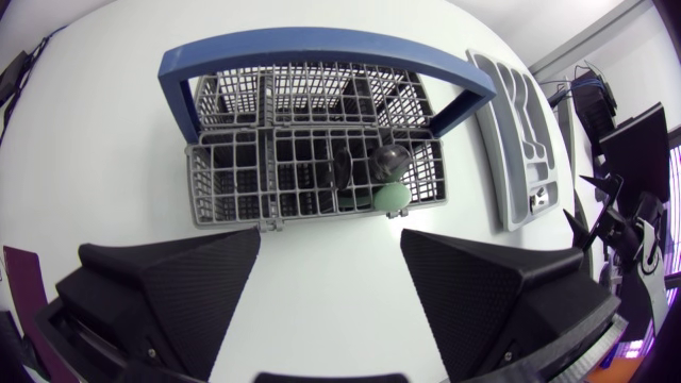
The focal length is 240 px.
Question: Now determine: the point at (409, 326) or the point at (283, 343), which is farther from the camera?
Answer: The point at (409, 326).

Question: Range to the point at (483, 93)?
Answer: 13.4 centimetres.

Question: Check whether the distance from the camera to the point at (278, 323) is below 40 centimetres.
Answer: Yep.

Question: Determine whether the point at (291, 234) or the point at (366, 135) is closer to the camera.
Answer: The point at (366, 135).

